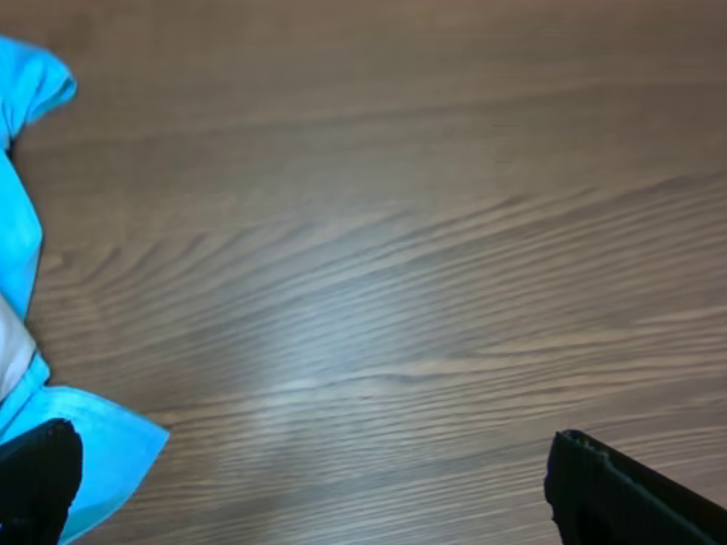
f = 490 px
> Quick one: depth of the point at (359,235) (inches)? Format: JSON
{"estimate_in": 15}
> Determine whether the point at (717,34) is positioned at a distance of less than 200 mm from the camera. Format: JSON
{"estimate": false}
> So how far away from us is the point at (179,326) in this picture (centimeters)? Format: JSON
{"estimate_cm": 35}
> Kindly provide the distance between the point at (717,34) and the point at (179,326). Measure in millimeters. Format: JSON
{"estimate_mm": 591}
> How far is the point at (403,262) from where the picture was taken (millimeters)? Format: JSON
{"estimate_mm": 395}
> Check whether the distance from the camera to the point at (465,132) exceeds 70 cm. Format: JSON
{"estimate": false}
